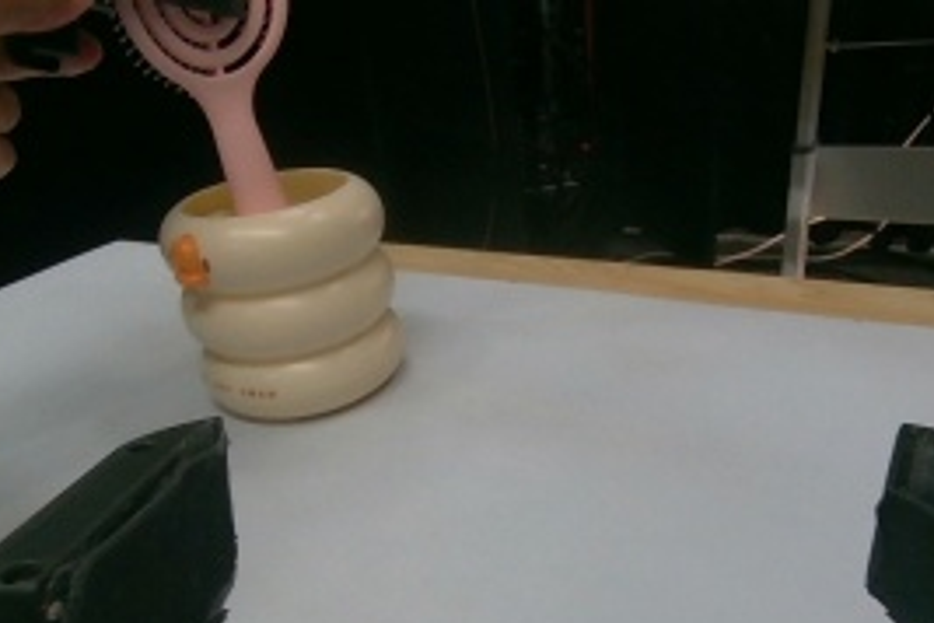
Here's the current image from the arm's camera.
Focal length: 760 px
- How far apart are the cream holder at pixel 281,271 and the pink plastic hairbrush at pixel 211,43 in real space, point to point (inches)? Round it.
- approximately 4 in
- How far should the jaws open to grab the cream holder (inches)? Round it.
- approximately 4 in
